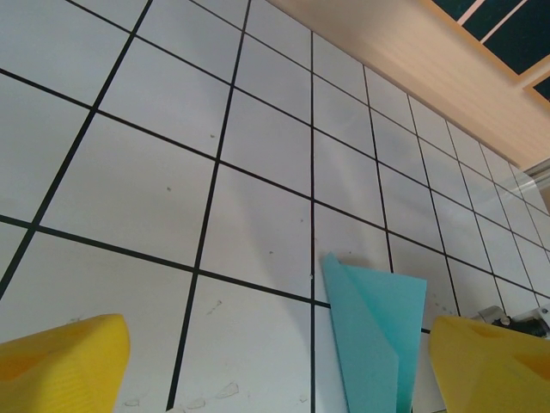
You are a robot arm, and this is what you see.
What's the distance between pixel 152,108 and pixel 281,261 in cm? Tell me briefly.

approx 16.3 centimetres

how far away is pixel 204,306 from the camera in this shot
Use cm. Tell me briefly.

It's 22.6 centimetres away.

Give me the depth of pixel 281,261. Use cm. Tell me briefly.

About 27.6 centimetres from the camera.

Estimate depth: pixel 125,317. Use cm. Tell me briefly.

Roughly 19.9 centimetres from the viewpoint.

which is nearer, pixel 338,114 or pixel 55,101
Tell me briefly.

Pretty sure it's pixel 55,101.

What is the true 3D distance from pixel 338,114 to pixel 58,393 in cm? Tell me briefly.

Roughly 40.8 centimetres.

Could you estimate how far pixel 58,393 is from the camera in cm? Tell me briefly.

It's about 6.6 centimetres away.

